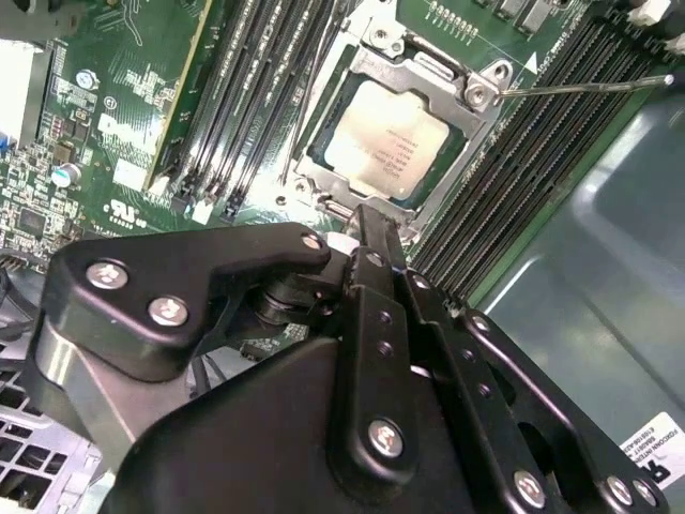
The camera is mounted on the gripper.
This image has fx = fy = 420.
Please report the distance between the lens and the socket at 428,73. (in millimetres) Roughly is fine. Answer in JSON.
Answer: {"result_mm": 166}
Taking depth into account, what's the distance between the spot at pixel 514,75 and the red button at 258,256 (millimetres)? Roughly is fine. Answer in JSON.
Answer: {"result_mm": null}
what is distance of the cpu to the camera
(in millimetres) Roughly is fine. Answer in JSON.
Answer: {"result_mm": 182}
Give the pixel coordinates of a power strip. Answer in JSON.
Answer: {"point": null}
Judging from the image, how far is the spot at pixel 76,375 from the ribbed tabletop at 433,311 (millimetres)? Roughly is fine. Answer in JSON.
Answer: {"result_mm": null}
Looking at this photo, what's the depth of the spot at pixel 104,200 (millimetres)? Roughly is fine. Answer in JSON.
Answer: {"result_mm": 202}
